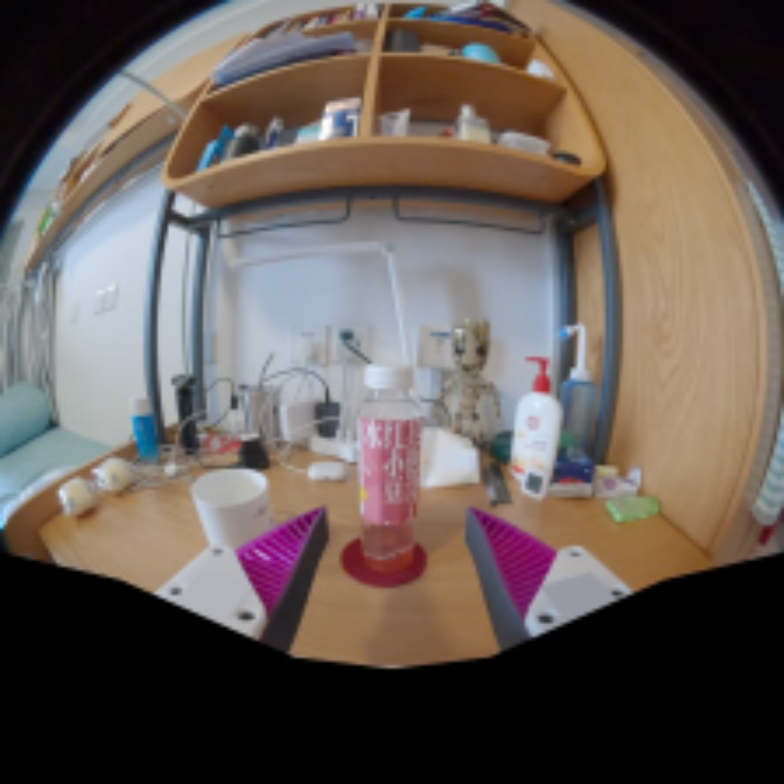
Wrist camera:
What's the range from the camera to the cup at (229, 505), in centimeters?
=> 20.5 centimeters
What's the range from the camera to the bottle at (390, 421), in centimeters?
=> 22.6 centimeters
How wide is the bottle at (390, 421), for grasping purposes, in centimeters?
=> 4.5 centimeters
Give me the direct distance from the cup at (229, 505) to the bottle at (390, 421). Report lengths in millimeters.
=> 146 millimeters
